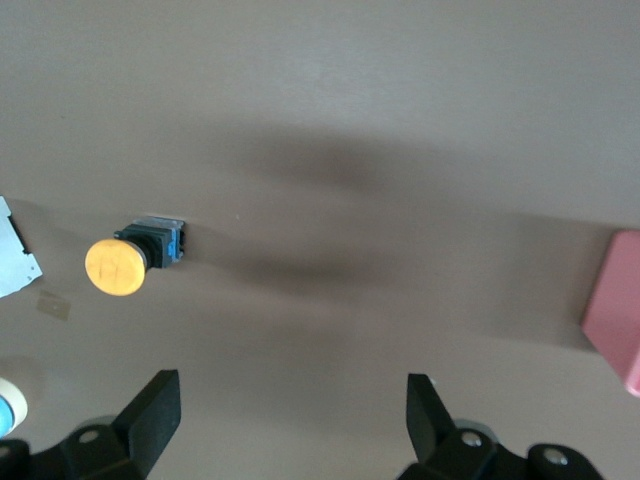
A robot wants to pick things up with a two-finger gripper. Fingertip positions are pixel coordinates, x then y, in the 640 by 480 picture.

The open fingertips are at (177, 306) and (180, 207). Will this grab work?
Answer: No

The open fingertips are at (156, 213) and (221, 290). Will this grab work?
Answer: No

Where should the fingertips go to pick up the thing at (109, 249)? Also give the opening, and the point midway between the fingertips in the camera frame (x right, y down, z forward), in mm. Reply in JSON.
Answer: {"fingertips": [[94, 235], [177, 273]], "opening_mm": 64, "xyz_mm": [-134, 9, 277]}

